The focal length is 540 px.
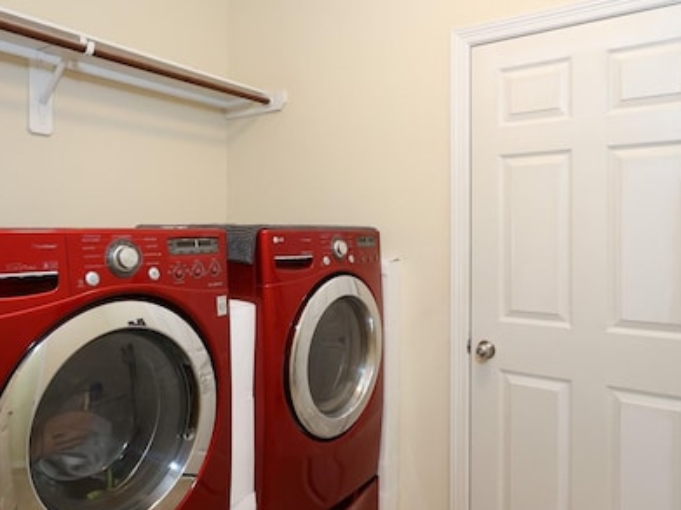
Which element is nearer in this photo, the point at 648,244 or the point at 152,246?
the point at 152,246

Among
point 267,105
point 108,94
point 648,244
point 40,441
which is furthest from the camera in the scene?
point 267,105

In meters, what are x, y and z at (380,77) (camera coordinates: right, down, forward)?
(0.16, -0.72, 2.15)

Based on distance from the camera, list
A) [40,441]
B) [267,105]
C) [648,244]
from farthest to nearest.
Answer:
[267,105]
[648,244]
[40,441]

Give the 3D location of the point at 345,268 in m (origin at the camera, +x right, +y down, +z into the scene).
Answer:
(0.01, 0.04, 1.84)

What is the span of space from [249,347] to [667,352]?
1247mm

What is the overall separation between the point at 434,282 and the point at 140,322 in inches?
46.8

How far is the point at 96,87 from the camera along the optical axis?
6.66 feet

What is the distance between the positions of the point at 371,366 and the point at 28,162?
142 centimetres

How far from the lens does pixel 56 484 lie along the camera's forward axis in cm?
114

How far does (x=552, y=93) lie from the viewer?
180 cm

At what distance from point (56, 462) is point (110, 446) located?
0.42 feet

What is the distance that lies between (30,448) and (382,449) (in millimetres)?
1330

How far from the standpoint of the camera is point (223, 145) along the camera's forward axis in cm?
262

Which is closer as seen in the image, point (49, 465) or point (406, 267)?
point (49, 465)

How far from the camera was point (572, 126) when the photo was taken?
177 centimetres

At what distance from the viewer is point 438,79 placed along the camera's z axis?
79.3 inches

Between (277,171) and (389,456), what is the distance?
51.1 inches

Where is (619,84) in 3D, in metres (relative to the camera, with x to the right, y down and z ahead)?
(0.87, -0.54, 1.69)

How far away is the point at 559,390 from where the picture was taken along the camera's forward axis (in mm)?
1847

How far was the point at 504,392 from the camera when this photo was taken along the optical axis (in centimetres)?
194

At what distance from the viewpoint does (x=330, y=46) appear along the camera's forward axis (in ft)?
7.49
